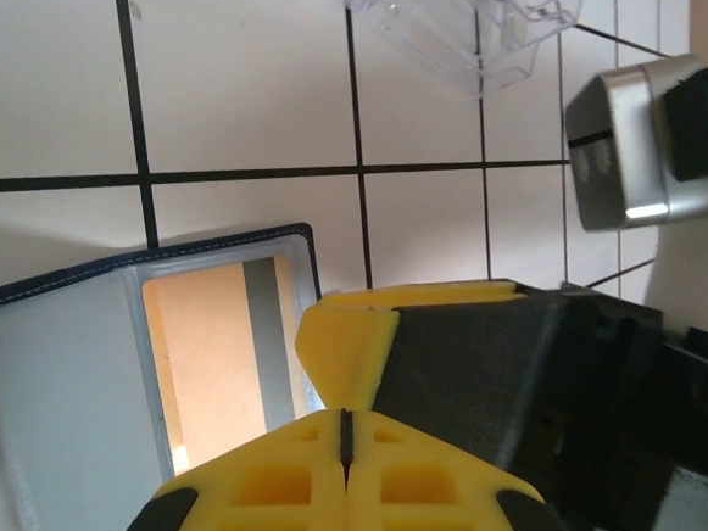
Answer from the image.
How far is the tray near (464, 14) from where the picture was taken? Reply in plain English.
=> The depth of the tray near (464, 14) is 0.269 meters.
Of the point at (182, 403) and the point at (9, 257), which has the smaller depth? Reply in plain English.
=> In the depth comparison of the point at (182, 403) and the point at (9, 257), the closer one is the point at (9, 257).
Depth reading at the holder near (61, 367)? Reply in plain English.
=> Measured from the camera, the holder near (61, 367) is 0.146 meters away.
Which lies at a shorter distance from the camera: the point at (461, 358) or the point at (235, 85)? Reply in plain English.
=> Out of the point at (461, 358) and the point at (235, 85), closest to the camera is the point at (461, 358).
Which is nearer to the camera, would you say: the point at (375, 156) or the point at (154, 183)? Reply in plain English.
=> Of the point at (375, 156) and the point at (154, 183), the shallower in depth is the point at (154, 183).
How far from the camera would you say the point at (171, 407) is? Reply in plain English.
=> The range from the camera to the point at (171, 407) is 0.164 meters.
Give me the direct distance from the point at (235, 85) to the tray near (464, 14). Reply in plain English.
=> The actual distance between the point at (235, 85) and the tray near (464, 14) is close to 0.156 meters.
